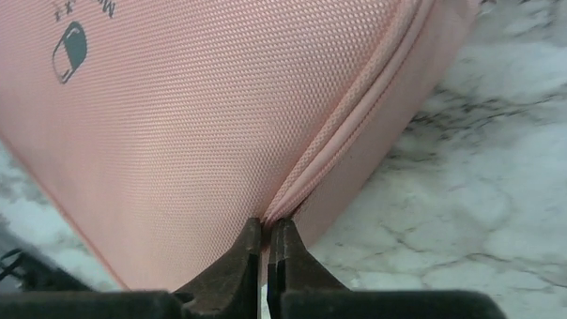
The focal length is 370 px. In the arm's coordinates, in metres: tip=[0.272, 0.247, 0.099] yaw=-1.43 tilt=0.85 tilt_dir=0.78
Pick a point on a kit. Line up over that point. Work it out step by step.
Kit: pixel (221, 94)
Where the gripper would land: (356, 182)
Offset right in the picture: about -0.012 m
Offset up in the picture: about 0.052 m
Picture right, in the arm's axes = (cos(yaw), sin(yaw)) = (cos(-1.43), sin(-1.43)) = (0.140, -0.990)
Picture up, in the arm's axes = (-sin(yaw), cos(yaw)) = (0.990, 0.140)
Move = offset right * picture right + offset up * picture up = -0.012 * (0.140, -0.990) + 0.052 * (0.990, 0.140) = (0.050, 0.019) m
Goal = tip + move = (0.272, 0.247) + (0.050, 0.019) = (0.322, 0.266) m
Distance to move = sqrt(0.050^2 + 0.019^2) = 0.053 m
Lined up to begin with (within 0.02 m)? 0.053 >= 0.02, so no
